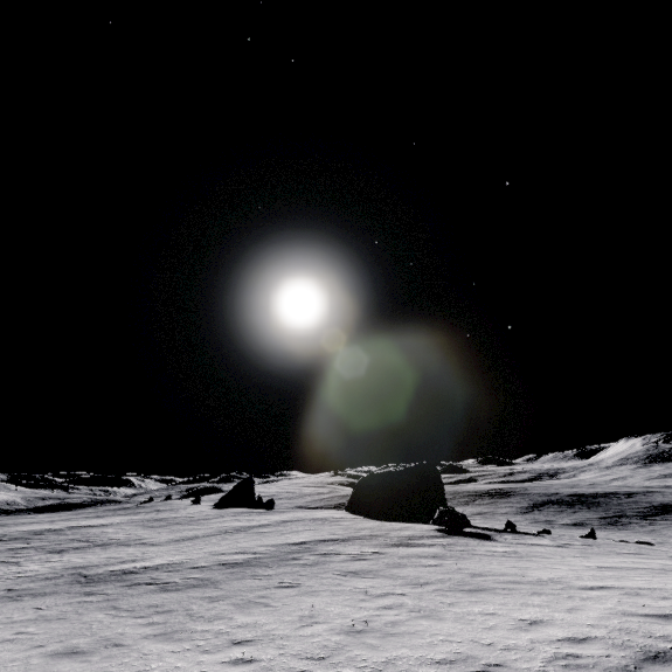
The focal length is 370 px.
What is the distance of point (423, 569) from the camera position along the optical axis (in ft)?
41.7

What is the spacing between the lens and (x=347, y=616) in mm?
8343

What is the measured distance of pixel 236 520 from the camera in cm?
3861

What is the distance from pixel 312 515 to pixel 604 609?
1367 inches

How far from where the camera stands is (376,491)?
44252 millimetres

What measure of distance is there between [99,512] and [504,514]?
249ft

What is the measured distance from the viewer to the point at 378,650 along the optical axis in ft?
20.6

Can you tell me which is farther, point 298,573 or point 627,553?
point 627,553

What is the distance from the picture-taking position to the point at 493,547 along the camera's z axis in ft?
55.6

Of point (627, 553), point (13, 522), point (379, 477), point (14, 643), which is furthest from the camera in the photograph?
point (13, 522)

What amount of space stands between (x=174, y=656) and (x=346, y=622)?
3465 millimetres

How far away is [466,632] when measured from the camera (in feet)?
22.3

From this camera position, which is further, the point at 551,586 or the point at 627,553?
the point at 627,553

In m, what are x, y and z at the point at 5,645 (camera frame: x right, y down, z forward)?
(-7.44, 7.07, 8.21)

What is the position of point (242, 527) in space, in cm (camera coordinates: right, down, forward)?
(-814, 1713, 3207)

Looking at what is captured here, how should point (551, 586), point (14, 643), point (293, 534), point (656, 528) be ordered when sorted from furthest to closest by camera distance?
1. point (656, 528)
2. point (293, 534)
3. point (551, 586)
4. point (14, 643)

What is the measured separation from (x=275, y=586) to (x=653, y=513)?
76.5m

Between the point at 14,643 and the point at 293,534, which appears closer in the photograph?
the point at 14,643

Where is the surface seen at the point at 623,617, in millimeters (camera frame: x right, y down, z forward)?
(5728, 5682, 7093)

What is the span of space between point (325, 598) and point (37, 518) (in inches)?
3287

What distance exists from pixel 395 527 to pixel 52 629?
21.1 meters

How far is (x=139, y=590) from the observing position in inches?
494

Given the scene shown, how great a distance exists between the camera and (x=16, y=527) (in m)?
50.6
